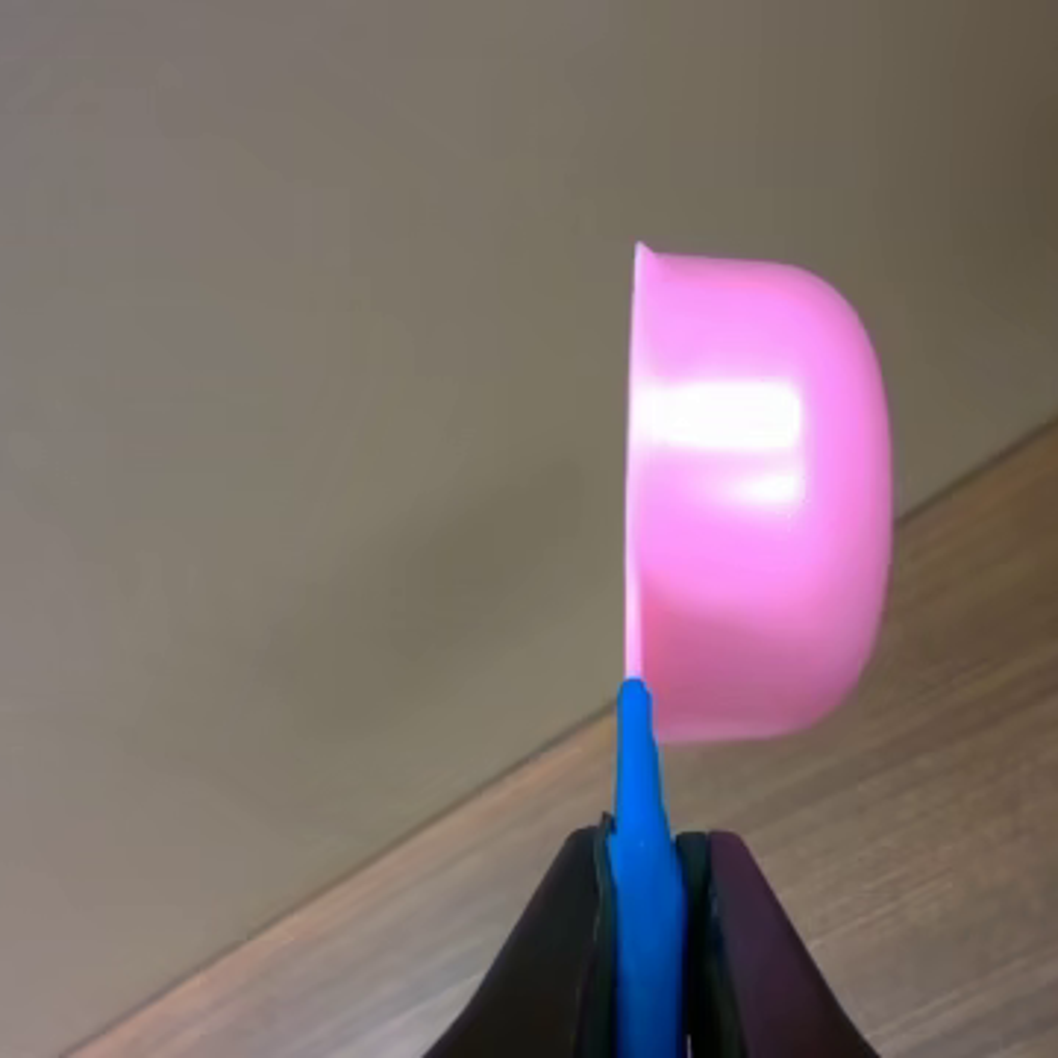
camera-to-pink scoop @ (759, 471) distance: 11.0cm
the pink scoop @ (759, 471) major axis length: 6.2cm
